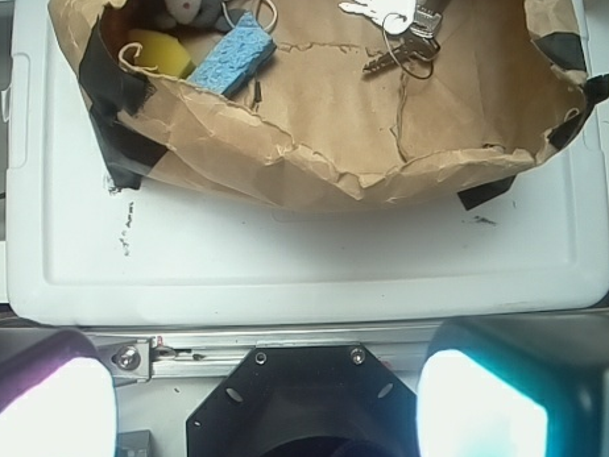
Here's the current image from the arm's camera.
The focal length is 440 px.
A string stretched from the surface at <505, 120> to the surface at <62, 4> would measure 27.2 cm.
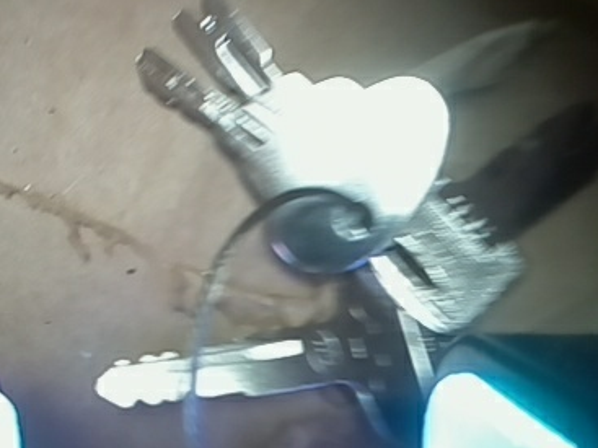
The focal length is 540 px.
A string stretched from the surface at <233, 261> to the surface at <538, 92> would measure 6.1 cm.
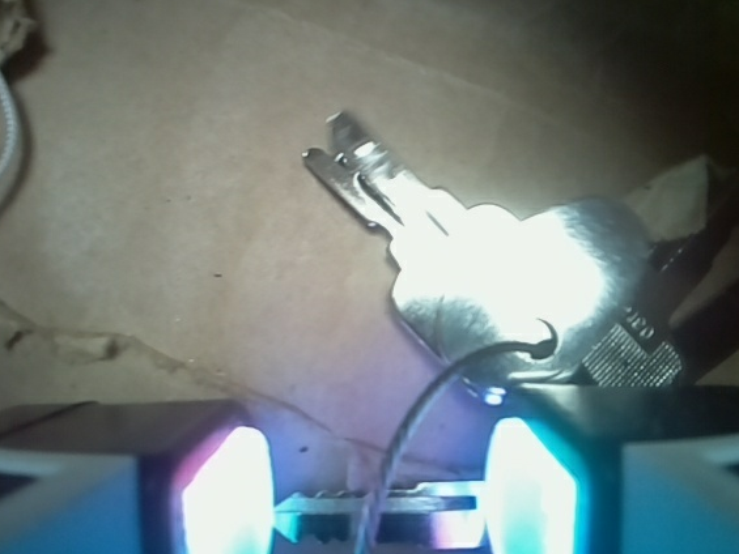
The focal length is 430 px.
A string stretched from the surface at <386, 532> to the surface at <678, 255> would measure 6.6 cm.
